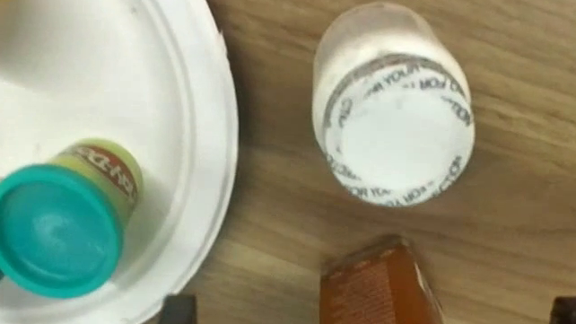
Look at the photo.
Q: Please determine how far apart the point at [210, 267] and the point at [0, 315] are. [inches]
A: 3.9 in
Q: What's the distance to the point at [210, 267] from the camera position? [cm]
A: 29.4 cm
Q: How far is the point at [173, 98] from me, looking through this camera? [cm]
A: 25.6 cm
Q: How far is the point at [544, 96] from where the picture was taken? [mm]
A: 258 mm
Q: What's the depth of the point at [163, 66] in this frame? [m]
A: 0.254 m
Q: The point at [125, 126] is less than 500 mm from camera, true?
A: Yes
